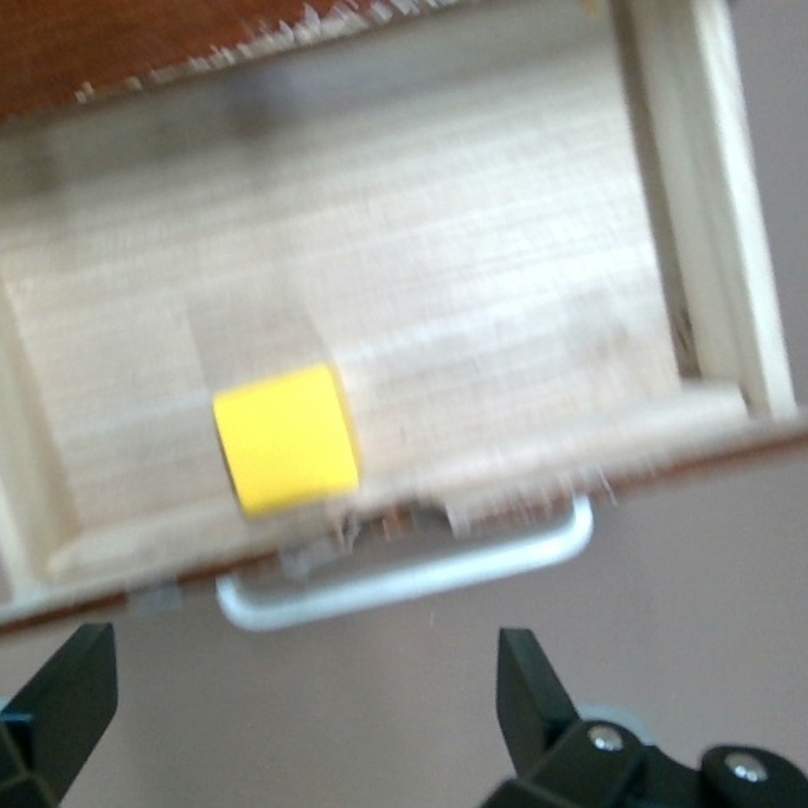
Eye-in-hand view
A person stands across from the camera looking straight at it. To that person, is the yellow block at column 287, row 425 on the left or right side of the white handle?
Right
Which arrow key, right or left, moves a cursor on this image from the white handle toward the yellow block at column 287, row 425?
Left
